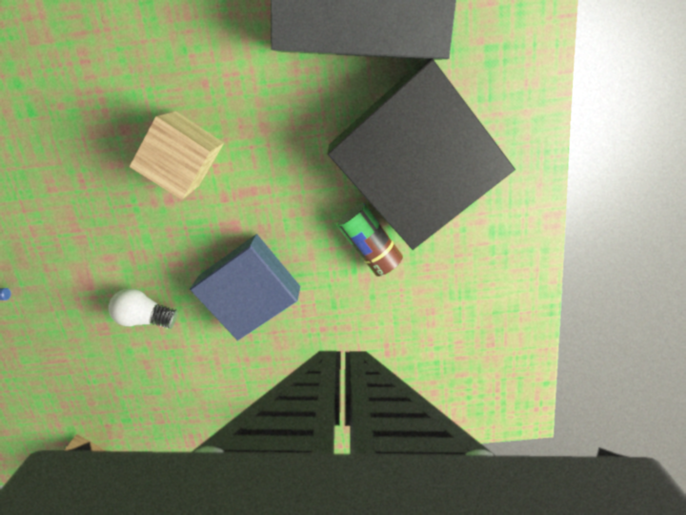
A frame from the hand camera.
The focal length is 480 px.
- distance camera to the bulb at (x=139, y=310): 36.5 centimetres.
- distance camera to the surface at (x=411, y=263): 37.6 centimetres.
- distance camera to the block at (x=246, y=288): 35.3 centimetres.
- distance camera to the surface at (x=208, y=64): 32.3 centimetres.
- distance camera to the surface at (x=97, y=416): 43.3 centimetres.
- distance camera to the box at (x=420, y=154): 30.2 centimetres.
